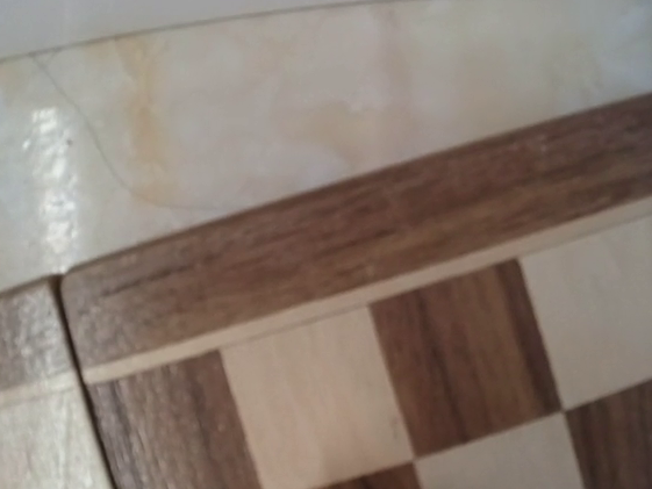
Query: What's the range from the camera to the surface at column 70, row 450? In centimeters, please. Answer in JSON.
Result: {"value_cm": 11.1}
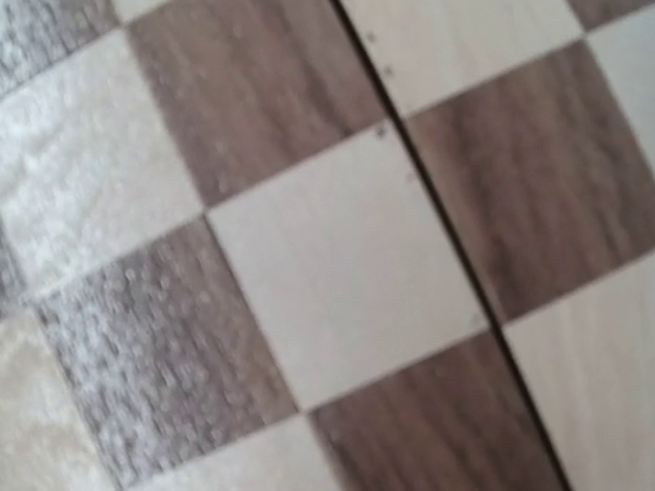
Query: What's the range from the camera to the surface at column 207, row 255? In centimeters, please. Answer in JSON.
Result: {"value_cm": 9.7}
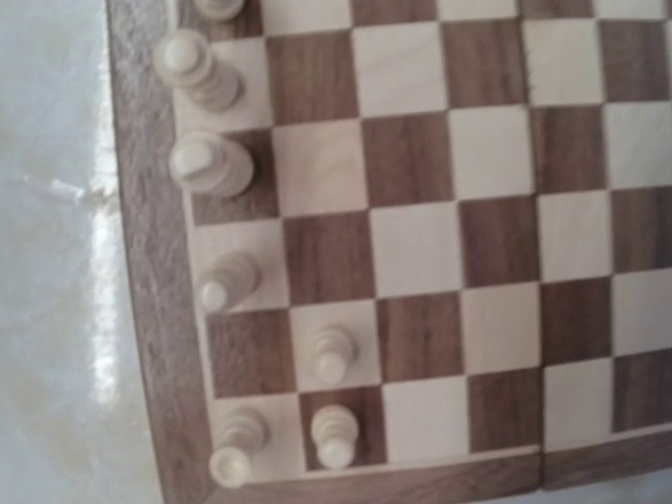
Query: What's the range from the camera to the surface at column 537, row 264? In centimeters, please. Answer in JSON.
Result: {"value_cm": 20.0}
